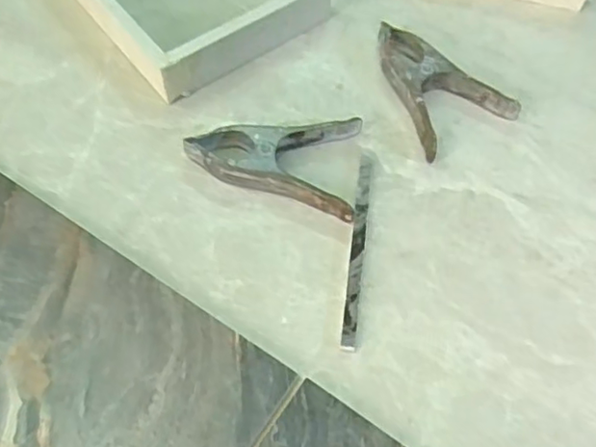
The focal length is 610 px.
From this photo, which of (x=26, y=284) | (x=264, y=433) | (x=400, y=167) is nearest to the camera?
(x=264, y=433)

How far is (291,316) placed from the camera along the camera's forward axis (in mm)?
503

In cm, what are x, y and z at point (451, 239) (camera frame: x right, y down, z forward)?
(13.6, 1.4, 54.0)

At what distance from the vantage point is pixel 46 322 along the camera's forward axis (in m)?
0.489

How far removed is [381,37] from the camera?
64.6 centimetres

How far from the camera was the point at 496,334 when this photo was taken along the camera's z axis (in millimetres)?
498

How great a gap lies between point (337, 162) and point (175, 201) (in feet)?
0.517

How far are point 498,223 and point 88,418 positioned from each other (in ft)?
1.254

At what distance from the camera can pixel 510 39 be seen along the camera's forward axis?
668 mm

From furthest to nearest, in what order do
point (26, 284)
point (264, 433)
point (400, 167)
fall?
point (400, 167) → point (26, 284) → point (264, 433)

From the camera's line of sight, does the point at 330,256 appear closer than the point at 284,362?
No

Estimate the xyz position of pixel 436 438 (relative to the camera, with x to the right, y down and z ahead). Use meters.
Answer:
(0.105, 0.163, 0.459)

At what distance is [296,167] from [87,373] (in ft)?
0.839

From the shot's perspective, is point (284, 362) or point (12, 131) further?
point (12, 131)

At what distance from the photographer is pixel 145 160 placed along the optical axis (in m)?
0.573

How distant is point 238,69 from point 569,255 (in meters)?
0.373

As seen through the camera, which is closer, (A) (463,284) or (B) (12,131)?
(A) (463,284)

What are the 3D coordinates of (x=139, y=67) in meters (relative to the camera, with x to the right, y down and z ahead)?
(-0.164, -0.160, 0.626)

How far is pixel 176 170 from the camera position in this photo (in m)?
0.570

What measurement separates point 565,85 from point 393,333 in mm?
342

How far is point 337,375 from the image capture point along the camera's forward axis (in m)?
0.477

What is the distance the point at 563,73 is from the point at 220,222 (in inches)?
15.71

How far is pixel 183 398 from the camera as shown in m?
0.461
